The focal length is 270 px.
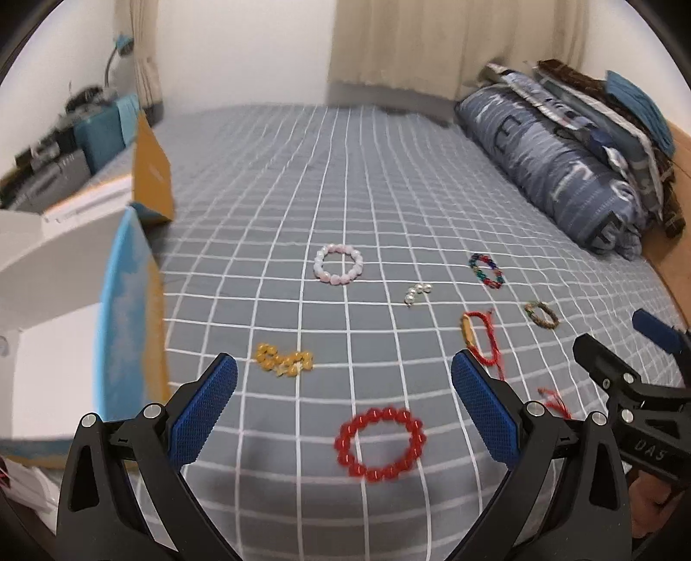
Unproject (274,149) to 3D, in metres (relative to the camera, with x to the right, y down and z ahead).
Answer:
(-0.204, -0.398, 0.698)

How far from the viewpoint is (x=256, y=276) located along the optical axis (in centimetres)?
31.9

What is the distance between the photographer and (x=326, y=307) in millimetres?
293

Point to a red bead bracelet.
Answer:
(380,443)

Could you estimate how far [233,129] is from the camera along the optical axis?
0.80 metres

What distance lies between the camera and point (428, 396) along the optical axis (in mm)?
229

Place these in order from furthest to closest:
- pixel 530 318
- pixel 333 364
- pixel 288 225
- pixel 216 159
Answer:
pixel 216 159 → pixel 288 225 → pixel 530 318 → pixel 333 364

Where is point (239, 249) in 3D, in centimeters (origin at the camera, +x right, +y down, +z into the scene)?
(-14.8, -4.9, 35.6)

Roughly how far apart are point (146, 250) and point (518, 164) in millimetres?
943

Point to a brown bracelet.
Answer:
[541, 315]

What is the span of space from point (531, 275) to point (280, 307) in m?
0.40

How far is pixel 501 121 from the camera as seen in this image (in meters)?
0.68

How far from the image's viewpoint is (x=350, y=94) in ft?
3.12

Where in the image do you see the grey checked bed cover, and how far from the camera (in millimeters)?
(346, 194), 511 millimeters

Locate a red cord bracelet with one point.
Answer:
(480, 339)

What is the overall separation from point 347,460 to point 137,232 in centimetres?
29.6

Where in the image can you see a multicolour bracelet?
[487, 269]

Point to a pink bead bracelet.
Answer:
[338,263]

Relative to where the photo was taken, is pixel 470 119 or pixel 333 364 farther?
pixel 470 119

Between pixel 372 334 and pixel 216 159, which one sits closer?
pixel 372 334

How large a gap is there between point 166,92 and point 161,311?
1298 millimetres

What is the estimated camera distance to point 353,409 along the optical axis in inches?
8.55

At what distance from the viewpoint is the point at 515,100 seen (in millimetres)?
648
